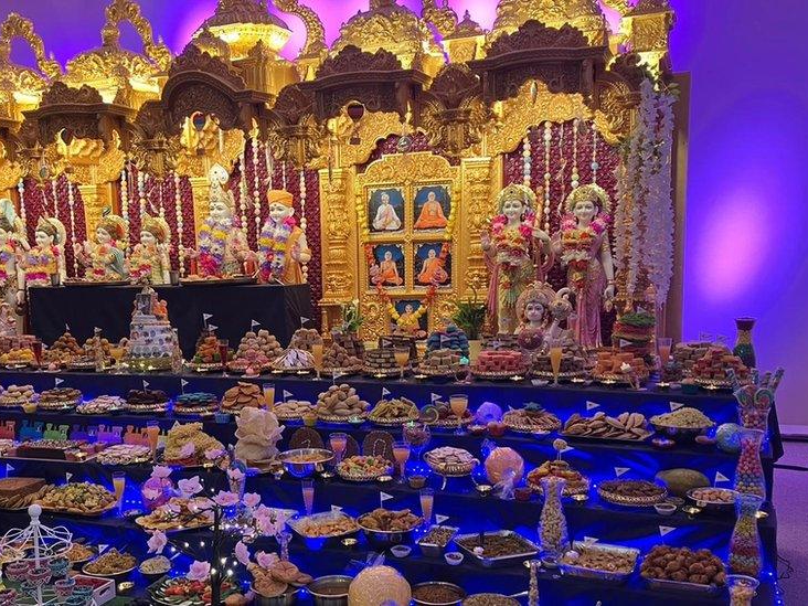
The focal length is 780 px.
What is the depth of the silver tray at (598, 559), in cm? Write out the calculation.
Endpoints: (561, 555), (637, 565)
Real size ≈ 30.8 cm
Apparent size = √((637 − 561)² + (565 − 555)²) = 77 px
Distance from the camera = focal length × real size / apparent size = 780 × 30.8 / 77 = 312.0 cm
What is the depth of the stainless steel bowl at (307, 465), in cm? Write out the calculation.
Endpoints: (280, 464), (334, 458)
Real size ≈ 28.7 cm
Apparent size = √((334 − 280)² + (464 − 458)²) = 54 px
Distance from the camera = focal length × real size / apparent size = 780 × 28.7 / 54 = 414.6 cm
